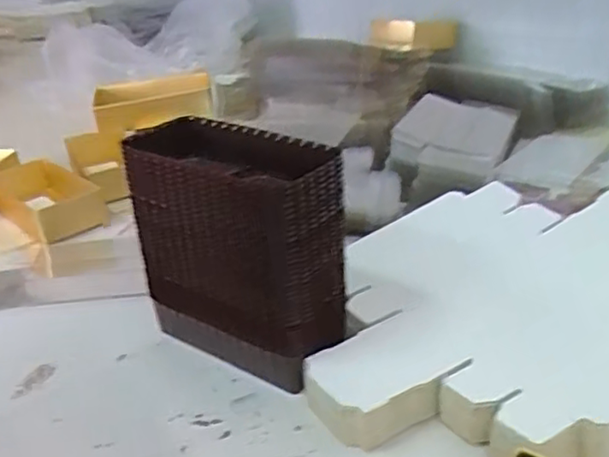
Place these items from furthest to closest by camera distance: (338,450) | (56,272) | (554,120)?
(554,120), (56,272), (338,450)

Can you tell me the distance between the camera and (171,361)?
37.5 centimetres

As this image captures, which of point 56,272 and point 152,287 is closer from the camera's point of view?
point 152,287

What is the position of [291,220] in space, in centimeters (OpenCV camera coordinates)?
(-0.6, -0.4, 29.5)

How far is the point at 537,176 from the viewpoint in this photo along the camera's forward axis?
1.757 ft

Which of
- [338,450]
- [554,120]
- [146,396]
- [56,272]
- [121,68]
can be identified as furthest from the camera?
[121,68]

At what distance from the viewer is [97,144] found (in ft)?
2.130

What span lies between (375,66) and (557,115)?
187 mm

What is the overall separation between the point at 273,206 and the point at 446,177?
0.234 metres

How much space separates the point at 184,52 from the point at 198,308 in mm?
603

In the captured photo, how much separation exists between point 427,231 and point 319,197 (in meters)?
0.142

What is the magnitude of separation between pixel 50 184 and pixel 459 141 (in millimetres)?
371

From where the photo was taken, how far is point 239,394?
0.348 metres

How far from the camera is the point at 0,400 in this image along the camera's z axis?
1.162 ft

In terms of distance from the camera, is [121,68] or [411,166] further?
[121,68]

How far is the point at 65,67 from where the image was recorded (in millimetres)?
885

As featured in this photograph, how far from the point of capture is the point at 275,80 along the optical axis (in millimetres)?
667

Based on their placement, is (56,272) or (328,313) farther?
(56,272)

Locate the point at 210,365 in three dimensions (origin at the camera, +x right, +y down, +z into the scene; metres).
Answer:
(-0.053, 0.078, 0.367)

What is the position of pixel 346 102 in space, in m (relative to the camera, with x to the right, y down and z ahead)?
(0.039, -0.117, 0.596)

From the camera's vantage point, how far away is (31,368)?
0.374 m

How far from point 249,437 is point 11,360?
162mm

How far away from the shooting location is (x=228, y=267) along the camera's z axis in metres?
0.330
